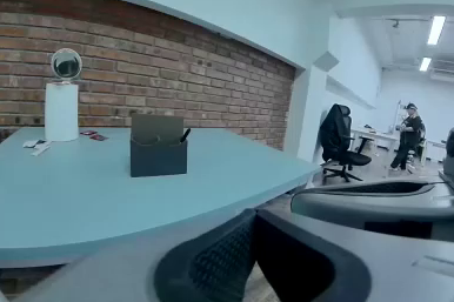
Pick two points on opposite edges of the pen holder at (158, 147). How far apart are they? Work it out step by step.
Physical size ≈ 14.9 cm
Opposite edges: (129, 144), (186, 148)
Size in pixels = sqrt((186 - 129)^2 + (148 - 144)^2) = 57 px
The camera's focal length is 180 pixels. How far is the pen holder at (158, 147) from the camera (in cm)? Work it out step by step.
Distance = focal length * physical size / size in pixels = 180 * 14.9 / 57 = 47.1 cm
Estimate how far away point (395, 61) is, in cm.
426.4
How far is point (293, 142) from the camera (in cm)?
184.1
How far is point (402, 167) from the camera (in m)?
3.191
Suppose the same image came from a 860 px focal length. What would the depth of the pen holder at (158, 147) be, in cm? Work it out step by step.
Distance = focal length * physical size / size in pixels = 860 * 14.9 / 57 = 224.8 cm
